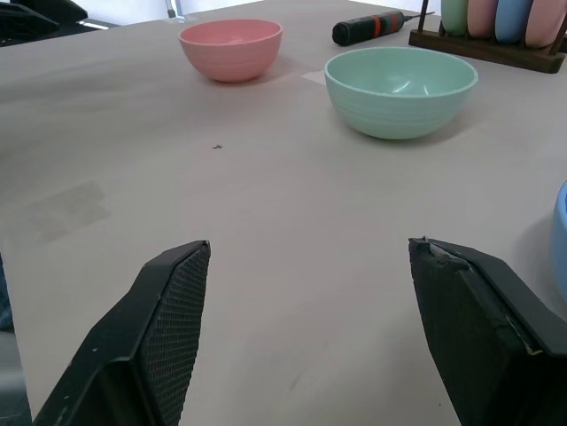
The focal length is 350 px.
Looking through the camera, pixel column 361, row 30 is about 54.6 cm away.
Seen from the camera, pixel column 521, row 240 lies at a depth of 21.6 cm.
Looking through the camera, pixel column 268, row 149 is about 31.6 cm away.
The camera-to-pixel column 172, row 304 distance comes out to 7.1 cm.
